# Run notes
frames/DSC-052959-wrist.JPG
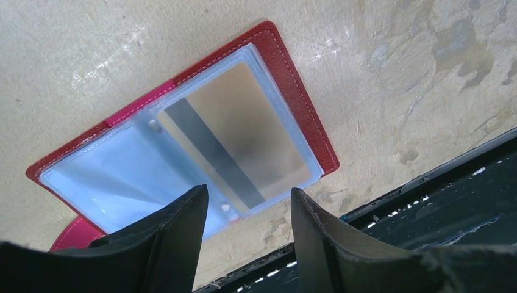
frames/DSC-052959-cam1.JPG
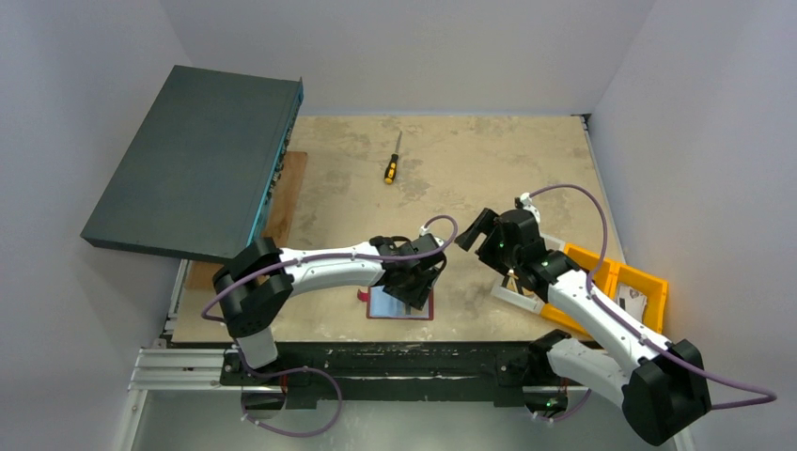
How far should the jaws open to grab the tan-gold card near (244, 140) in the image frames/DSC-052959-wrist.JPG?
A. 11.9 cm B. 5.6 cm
B
